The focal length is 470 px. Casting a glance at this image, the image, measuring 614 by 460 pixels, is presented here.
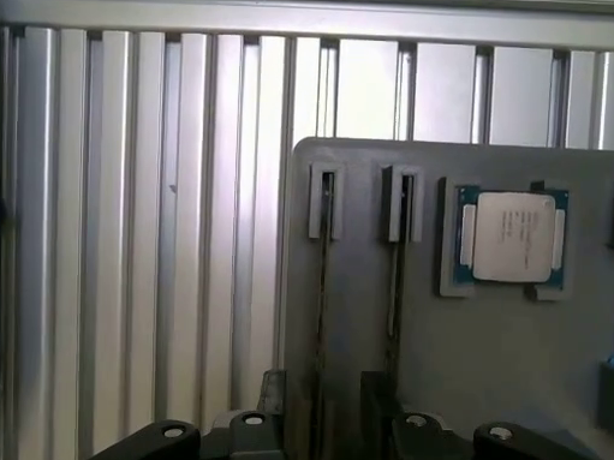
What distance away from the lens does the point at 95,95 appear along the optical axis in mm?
244

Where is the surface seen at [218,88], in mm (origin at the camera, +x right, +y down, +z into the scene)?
(-46, -73, 243)

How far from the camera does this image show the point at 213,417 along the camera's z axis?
0.24m

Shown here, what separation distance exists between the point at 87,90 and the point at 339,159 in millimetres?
135

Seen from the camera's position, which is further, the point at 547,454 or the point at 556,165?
the point at 556,165

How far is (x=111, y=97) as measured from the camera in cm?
24.0

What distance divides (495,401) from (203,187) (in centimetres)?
18.5

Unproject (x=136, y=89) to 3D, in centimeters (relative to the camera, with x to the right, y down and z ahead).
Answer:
(-8.8, -7.3, 24.2)

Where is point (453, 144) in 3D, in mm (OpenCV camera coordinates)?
(73, -43, 240)

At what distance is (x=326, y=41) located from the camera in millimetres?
246

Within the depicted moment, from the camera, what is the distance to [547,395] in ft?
0.80

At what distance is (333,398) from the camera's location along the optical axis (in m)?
0.24

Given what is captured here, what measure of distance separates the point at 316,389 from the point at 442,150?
0.13 meters

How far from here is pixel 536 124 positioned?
0.812ft

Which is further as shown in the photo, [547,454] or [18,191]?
[18,191]

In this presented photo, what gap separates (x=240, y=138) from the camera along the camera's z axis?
9.63 inches

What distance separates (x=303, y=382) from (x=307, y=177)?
103 millimetres

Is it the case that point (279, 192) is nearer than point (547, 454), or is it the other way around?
point (547, 454)

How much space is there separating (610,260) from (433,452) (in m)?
0.20

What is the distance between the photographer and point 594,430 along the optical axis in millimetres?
244

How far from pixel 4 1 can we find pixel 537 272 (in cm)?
29.9
